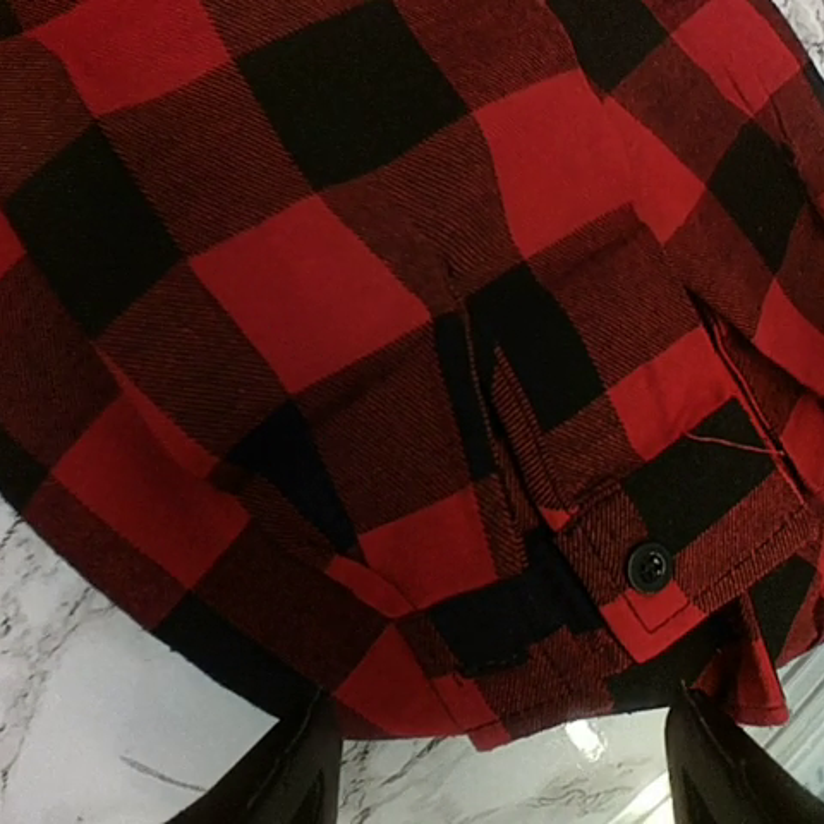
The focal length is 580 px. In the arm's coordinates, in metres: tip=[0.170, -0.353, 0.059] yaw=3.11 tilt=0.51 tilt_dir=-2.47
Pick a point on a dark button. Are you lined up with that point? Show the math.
Dark button: pixel (649, 562)
Where the gripper would land: (453, 656)
Error right in the image ≈ 0.043 m
Error up in the image ≈ 0.017 m
Image right, in the arm's axes = (cos(yaw), sin(yaw)) = (cos(3.11), sin(3.11)) = (-1.000, 0.032)
Image up, in the arm's axes = (-sin(yaw), cos(yaw)) = (-0.032, -1.000)
Move = error right × image right + error up × image up = 0.043 × (-1.000, 0.032) + 0.017 × (-0.032, -1.000) = (-0.044, -0.016) m
Goal = tip + move = (0.170, -0.353) + (-0.044, -0.016) = (0.126, -0.369) m
Length of the move = √((-0.044)² + (-0.016)²) = 0.047 m
Lined up (within 0.02 m)? 0.047 ≥ 0.02, so no
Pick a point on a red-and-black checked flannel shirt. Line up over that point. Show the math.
Red-and-black checked flannel shirt: pixel (455, 359)
Where the gripper would land: (453, 656)
Error right in the image ≈ 0.005 m
Error up in the image ≈ 0.063 m
Image right, in the arm's axes = (cos(yaw), sin(yaw)) = (cos(3.11), sin(3.11)) = (-1.000, 0.032)
Image up, in the arm's axes = (-sin(yaw), cos(yaw)) = (-0.032, -1.000)
Move = error right × image right + error up × image up = 0.005 × (-1.000, 0.032) + 0.063 × (-0.032, -1.000) = (-0.007, -0.063) m
Goal = tip + move = (0.170, -0.353) + (-0.007, -0.063) = (0.163, -0.416) m
Length of the move = √((-0.007)² + (-0.063)²) = 0.063 m
Already lined up (within 0.02 m)? 0.063 ≥ 0.02, so no
